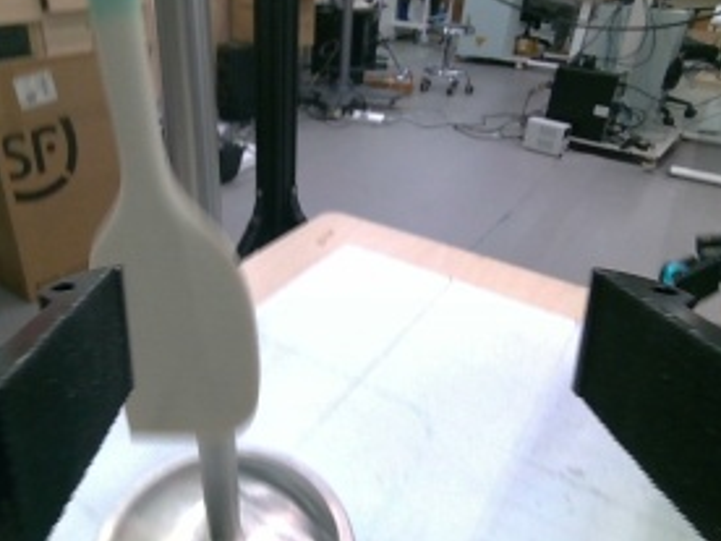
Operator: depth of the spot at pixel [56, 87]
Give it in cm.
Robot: around 144.3 cm
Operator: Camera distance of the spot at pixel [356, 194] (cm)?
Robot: around 253.0 cm
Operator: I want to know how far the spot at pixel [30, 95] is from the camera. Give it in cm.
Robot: around 138.7 cm
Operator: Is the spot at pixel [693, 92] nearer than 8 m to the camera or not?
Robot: yes
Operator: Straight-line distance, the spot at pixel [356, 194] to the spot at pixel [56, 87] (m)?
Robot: around 1.356 m
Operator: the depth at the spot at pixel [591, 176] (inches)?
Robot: around 114.6 in
